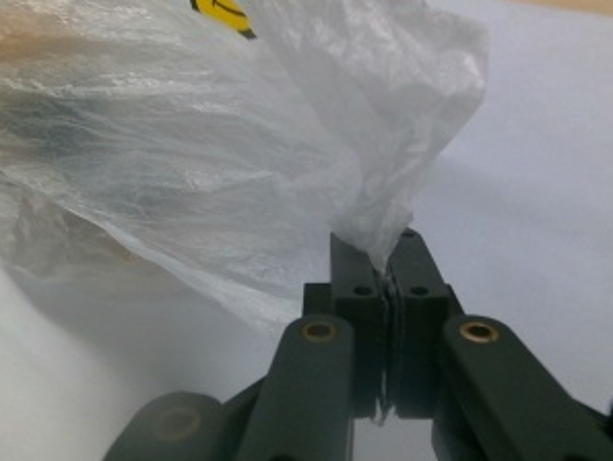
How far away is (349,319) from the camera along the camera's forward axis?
0.081 m

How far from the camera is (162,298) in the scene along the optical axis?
236mm

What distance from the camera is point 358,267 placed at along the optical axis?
0.302 feet

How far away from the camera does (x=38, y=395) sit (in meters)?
0.219

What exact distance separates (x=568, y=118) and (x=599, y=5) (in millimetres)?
143

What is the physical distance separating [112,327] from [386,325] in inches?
7.56

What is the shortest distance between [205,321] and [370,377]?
15.5 cm

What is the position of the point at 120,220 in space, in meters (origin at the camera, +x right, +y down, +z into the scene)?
(-0.067, -0.004, 0.166)

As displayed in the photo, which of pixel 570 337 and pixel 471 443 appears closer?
pixel 471 443

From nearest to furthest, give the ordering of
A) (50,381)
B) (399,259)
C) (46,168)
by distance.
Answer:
(399,259), (46,168), (50,381)

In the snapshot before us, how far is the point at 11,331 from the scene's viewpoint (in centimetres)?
24.6

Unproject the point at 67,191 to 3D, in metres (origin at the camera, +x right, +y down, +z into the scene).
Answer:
(-0.088, -0.014, 0.169)

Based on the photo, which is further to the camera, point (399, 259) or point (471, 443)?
point (399, 259)

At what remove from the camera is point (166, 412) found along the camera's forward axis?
0.058 metres

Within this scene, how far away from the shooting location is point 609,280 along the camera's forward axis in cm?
19.1

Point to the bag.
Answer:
(153, 139)

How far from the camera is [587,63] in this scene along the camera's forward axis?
0.915ft

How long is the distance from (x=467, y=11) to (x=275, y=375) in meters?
0.363
